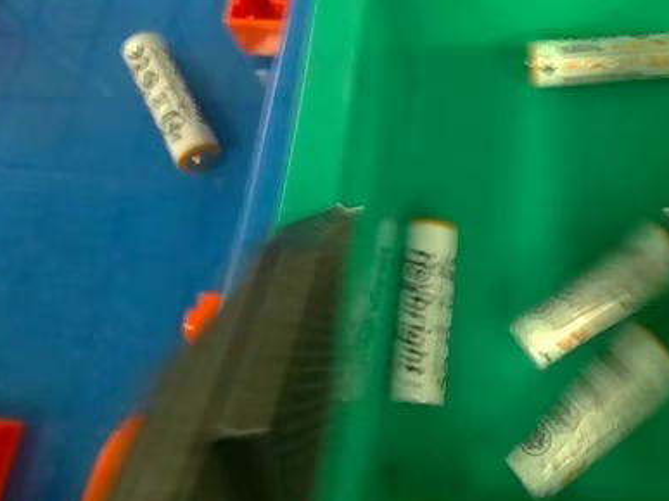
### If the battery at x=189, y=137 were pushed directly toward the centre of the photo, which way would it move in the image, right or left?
right

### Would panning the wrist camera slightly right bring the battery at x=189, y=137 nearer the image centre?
no

